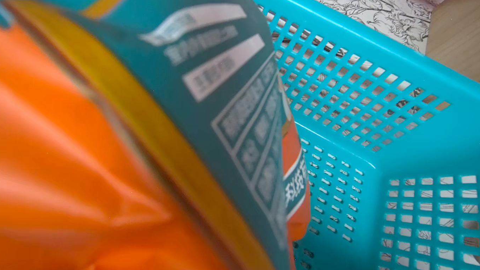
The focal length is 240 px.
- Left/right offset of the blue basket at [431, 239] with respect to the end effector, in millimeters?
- right: 162 millimeters
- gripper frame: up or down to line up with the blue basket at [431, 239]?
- down
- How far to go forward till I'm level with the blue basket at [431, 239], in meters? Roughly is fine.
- 0.06 meters
